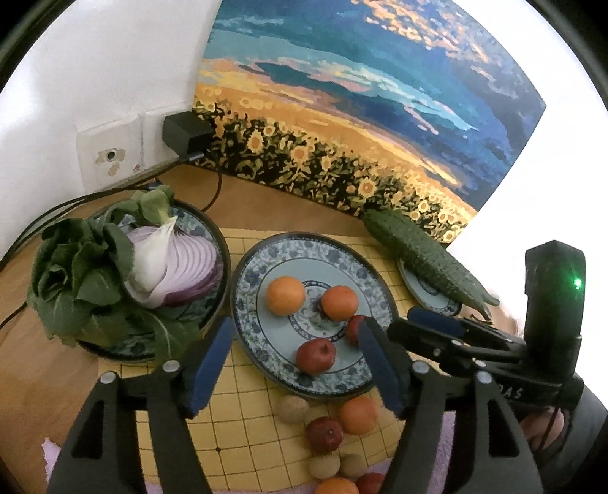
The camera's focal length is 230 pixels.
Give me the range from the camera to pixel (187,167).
~30.5 centimetres.
